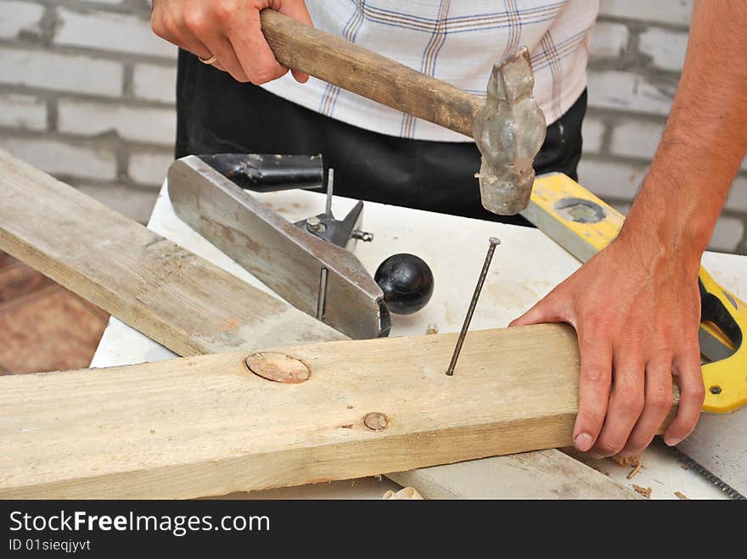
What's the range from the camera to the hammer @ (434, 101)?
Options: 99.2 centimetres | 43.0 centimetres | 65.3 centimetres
99.2 centimetres

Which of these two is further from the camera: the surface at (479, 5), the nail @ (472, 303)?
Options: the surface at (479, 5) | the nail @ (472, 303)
the surface at (479, 5)

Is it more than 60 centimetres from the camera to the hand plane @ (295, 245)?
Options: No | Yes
Yes

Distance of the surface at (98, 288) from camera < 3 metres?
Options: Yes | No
Yes

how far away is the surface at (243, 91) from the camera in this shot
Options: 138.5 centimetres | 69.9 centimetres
138.5 centimetres

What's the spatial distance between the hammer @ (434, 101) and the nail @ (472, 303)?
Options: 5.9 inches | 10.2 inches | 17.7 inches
5.9 inches

